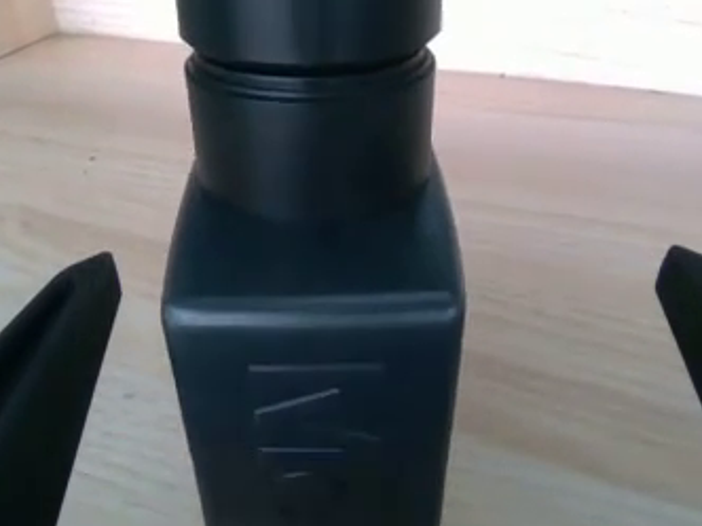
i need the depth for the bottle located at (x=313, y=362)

around 7.3 cm

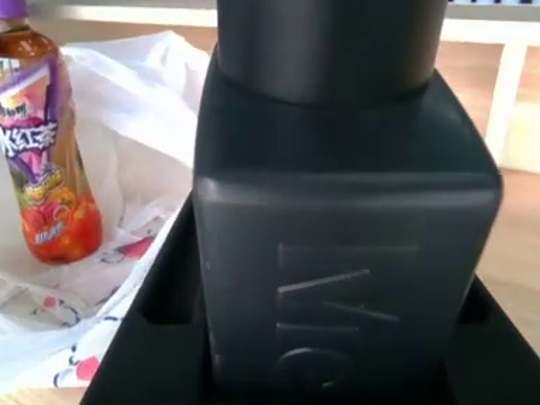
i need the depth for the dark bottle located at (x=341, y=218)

around 5.1 cm

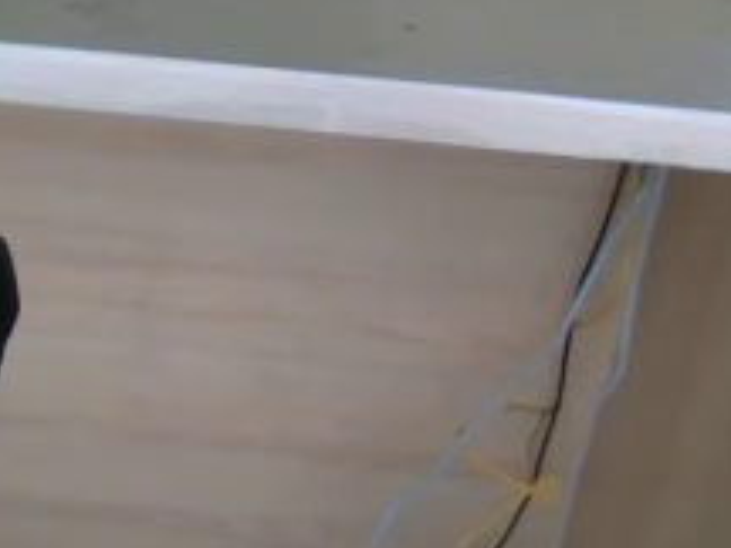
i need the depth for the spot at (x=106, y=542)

around 107.5 cm

